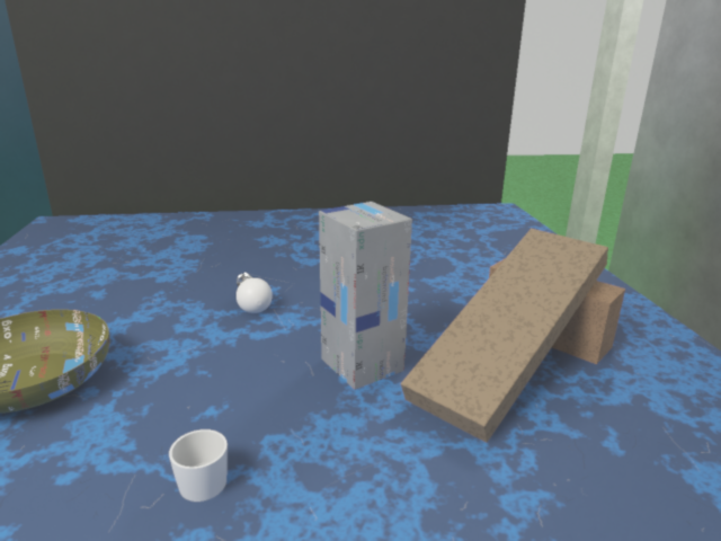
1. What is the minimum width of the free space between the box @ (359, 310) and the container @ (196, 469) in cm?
11.3cm
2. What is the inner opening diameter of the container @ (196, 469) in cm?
2.9cm
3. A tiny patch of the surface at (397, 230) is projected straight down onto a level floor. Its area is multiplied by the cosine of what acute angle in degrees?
90°
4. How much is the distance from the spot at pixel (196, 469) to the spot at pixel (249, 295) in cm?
21.9cm
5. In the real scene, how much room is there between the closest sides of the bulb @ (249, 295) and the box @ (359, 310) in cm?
9.2cm
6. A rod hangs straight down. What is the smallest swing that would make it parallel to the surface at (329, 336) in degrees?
0°
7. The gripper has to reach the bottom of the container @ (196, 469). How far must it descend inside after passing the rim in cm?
2.2cm
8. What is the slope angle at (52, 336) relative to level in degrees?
42°
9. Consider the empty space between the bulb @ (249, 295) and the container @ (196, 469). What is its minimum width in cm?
18.6cm
